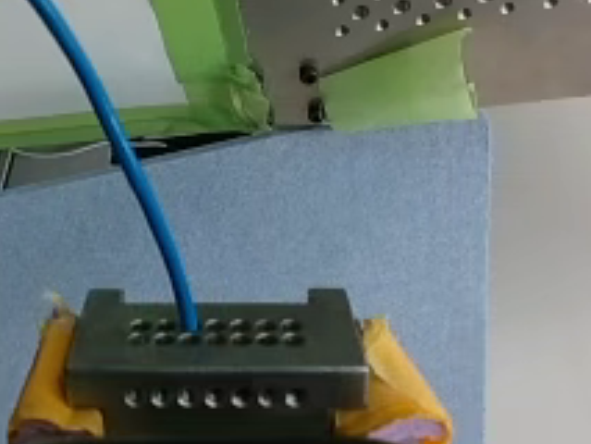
(1) Please give distance of point x=117, y=367 from point x=412, y=48. Report lengths in cm.
Solution: About 36.4 cm apart.
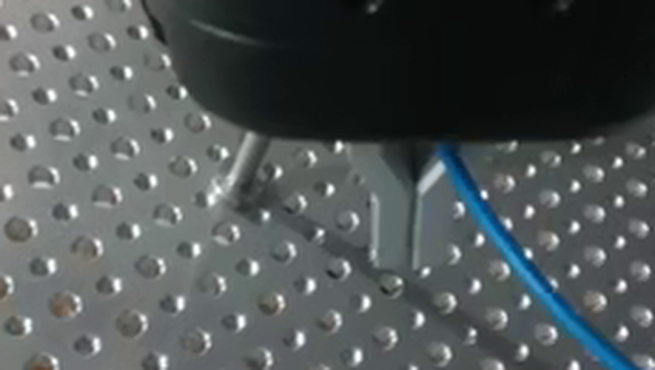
(2) Please give distance of point x=266, y=160 from point x=454, y=283. Report lengths in cm.
Solution: About 8.0 cm apart.
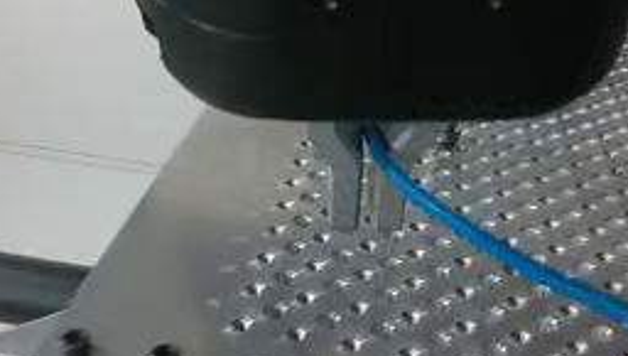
(3) Please give distance of point x=521, y=283 from point x=509, y=347. Report lengths in cm.
Solution: About 4.0 cm apart.
